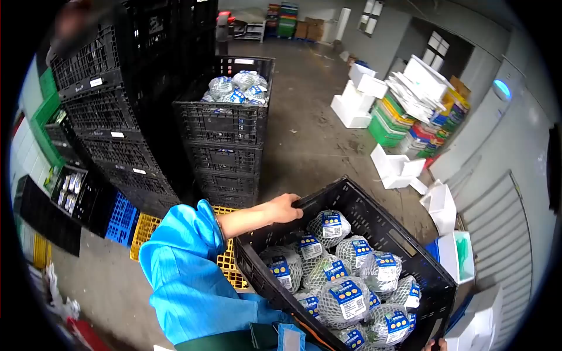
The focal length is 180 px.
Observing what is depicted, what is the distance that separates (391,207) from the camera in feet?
6.966

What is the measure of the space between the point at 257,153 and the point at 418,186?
2513mm

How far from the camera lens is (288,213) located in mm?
347

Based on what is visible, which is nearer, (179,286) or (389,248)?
(179,286)

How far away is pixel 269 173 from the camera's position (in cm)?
211.6

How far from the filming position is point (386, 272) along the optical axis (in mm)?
356

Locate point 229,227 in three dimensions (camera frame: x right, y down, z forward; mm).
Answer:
(-100, 100, 290)

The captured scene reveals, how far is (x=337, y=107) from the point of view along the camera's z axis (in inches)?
121.35

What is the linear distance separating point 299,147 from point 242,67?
133.3cm

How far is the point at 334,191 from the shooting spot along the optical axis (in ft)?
2.029

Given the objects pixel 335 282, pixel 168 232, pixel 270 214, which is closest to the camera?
pixel 168 232

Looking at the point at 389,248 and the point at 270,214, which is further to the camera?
the point at 389,248

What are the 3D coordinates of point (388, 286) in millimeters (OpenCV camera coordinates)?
(274, 315, 353)

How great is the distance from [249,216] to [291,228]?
0.287 metres

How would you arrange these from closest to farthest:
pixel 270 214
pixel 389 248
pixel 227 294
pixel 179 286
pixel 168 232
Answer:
pixel 179 286 < pixel 227 294 < pixel 168 232 < pixel 270 214 < pixel 389 248

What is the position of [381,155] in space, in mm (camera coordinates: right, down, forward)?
(1230, -195, 2111)

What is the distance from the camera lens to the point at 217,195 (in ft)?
4.091

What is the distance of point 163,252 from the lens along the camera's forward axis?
19.2 centimetres

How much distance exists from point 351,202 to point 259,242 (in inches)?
12.77

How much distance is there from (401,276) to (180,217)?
2.233 ft

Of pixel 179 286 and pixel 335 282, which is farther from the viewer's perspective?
pixel 335 282

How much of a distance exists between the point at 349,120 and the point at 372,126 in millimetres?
444

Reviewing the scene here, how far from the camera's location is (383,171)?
2.107m
